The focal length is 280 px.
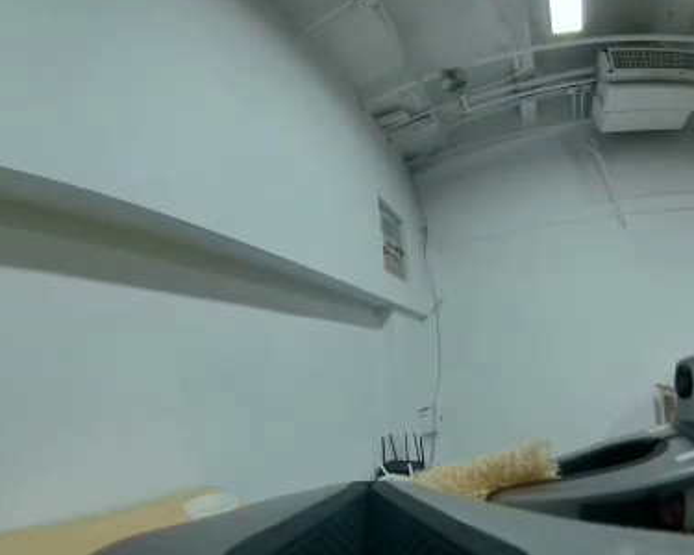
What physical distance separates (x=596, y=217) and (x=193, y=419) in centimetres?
282.2

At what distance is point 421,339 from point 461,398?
58.2cm

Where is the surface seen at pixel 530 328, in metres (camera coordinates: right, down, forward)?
(1.383, 0.339, 1.845)

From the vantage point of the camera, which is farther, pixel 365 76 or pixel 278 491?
pixel 365 76

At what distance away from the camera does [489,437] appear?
1752mm

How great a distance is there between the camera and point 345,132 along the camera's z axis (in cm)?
166.1

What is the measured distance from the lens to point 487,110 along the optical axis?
212.2 cm

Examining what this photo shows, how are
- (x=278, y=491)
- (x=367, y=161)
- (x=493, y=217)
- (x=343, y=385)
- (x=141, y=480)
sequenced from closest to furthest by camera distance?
1. (x=141, y=480)
2. (x=278, y=491)
3. (x=343, y=385)
4. (x=367, y=161)
5. (x=493, y=217)

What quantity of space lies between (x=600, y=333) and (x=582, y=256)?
60.7cm

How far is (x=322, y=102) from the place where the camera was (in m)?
1.509

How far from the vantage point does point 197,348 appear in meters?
0.794

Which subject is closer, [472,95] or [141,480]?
[141,480]

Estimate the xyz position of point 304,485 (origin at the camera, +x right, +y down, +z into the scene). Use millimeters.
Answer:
(-194, 884, 980)

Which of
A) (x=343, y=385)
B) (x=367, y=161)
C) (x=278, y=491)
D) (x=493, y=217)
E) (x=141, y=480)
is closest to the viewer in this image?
(x=141, y=480)

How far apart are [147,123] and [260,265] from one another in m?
0.602

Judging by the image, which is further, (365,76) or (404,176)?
(404,176)

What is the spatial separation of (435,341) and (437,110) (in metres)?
1.908

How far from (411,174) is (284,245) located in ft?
6.929

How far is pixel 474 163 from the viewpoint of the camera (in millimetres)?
2440

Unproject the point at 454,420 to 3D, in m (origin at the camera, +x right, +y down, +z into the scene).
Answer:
(0.862, 1.119, 1.925)

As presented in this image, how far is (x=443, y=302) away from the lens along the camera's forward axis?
2.252 m

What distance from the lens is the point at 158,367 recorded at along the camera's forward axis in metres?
0.679

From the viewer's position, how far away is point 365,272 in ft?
4.916
